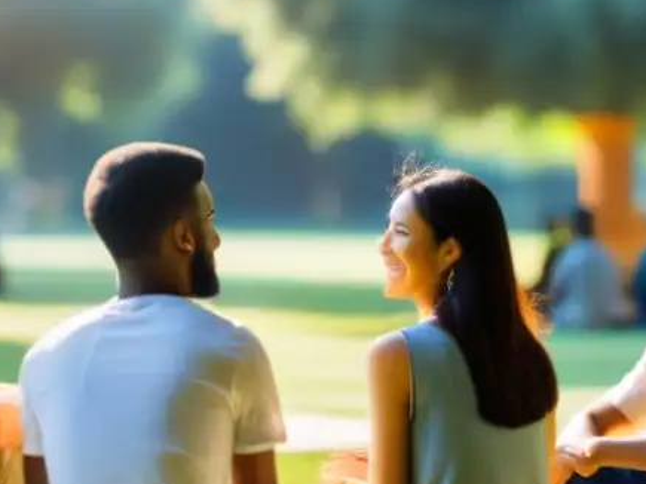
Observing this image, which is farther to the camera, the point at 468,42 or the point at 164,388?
the point at 468,42

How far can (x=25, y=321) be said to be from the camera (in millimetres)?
21696

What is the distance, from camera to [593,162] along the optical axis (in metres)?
26.9

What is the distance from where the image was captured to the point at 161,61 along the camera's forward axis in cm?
3177

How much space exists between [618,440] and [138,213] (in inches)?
64.4

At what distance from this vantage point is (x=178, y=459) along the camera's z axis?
14.9 ft

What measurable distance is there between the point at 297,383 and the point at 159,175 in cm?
964

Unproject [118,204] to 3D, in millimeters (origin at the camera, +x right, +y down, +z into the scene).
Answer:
(-461, -85, 4659)

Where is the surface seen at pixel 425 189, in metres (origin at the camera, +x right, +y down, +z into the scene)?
(0.26, -0.13, 5.19)

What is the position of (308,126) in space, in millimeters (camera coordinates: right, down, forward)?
(-221, -1710, 30752)

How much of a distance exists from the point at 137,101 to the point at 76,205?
39.7 metres

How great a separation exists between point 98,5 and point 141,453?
26.4 m

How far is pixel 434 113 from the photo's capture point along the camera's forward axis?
26.1 metres

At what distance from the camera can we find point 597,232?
26.9m

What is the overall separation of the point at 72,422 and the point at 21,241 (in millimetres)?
64685

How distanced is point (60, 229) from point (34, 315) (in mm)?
53775

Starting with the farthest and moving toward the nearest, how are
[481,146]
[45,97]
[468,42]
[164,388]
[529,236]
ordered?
1. [529,236]
2. [481,146]
3. [45,97]
4. [468,42]
5. [164,388]

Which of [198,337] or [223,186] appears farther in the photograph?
[223,186]

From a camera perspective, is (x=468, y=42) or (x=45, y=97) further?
(x=45, y=97)

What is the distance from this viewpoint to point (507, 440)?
5.15 metres

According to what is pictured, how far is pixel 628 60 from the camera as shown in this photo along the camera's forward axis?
23509 millimetres

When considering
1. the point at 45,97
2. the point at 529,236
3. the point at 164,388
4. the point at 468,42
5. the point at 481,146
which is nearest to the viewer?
the point at 164,388

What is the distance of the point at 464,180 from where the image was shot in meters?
5.17
